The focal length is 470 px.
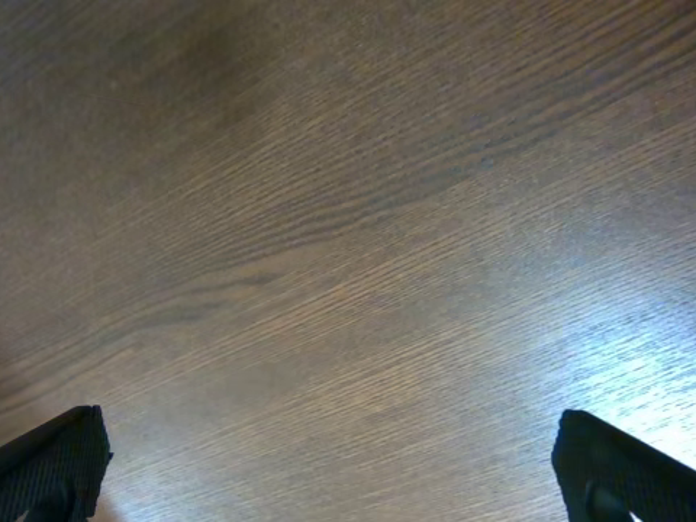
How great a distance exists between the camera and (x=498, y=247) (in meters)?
0.252

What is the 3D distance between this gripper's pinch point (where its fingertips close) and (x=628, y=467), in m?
0.052

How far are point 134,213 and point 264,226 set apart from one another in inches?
3.20

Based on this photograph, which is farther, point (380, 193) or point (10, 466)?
point (380, 193)

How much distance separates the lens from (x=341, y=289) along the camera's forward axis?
267 millimetres

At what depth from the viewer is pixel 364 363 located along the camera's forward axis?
10.76 inches

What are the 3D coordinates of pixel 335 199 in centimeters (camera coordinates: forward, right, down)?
(25.8, -0.7, -3.4)

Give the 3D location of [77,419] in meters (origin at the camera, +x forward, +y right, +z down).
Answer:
(0.083, -0.050, 0.029)

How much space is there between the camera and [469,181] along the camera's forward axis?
9.78 inches

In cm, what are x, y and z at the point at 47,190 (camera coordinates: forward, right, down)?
(27.9, -18.6, -4.3)

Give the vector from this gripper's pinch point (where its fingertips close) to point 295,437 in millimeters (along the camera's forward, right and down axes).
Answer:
(192, -28, 73)

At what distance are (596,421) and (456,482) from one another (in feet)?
0.720

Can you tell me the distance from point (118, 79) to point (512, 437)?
30.3 cm

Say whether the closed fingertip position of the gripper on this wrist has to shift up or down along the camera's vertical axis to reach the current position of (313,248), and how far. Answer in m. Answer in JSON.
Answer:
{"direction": "up", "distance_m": 0.041}

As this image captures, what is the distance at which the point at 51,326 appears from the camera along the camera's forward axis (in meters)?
0.296

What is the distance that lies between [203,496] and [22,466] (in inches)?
10.63

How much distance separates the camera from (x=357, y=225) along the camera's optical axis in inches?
10.22

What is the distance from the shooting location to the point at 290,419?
28.6 cm

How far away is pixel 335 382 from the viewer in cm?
27.7

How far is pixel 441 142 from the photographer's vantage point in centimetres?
24.6

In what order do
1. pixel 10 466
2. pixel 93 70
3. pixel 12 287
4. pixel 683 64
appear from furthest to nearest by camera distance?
pixel 12 287, pixel 93 70, pixel 683 64, pixel 10 466

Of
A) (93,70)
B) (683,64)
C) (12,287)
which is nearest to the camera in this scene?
(683,64)

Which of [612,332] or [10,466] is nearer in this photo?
[10,466]

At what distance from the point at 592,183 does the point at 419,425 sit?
161 millimetres

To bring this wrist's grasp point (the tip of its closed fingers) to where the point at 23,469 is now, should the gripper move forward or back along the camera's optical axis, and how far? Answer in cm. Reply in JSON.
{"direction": "back", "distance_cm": 2.6}

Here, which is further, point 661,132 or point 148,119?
point 148,119

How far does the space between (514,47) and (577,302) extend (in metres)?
0.134
